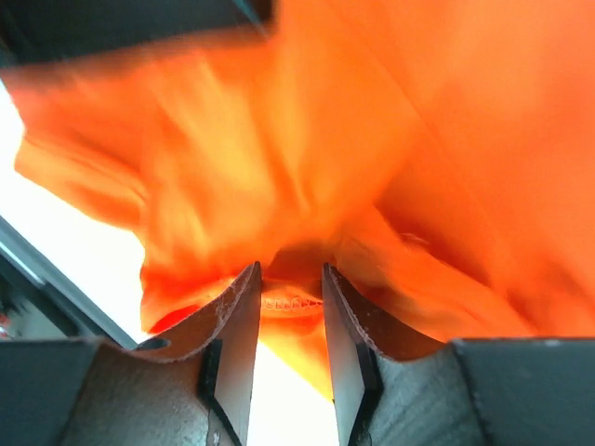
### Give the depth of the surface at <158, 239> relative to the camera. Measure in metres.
0.175

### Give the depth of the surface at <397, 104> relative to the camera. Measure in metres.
0.114

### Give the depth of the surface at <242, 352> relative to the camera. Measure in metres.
0.099

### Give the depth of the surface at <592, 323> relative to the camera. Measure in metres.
0.114

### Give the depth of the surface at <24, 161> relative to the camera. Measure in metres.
0.187

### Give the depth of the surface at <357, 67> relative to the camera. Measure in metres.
0.113

